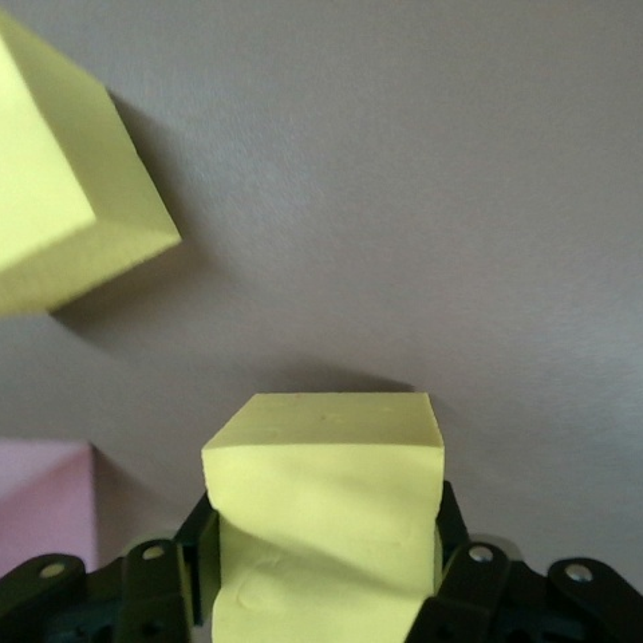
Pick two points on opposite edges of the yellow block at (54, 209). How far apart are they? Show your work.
Physical span: about 8.4 cm
Edges: (54, 50), (54, 307)
Span in pixels = 307 - 50 = 257 px
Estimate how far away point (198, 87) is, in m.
0.187
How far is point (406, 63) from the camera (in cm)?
18.5
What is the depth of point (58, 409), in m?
0.197
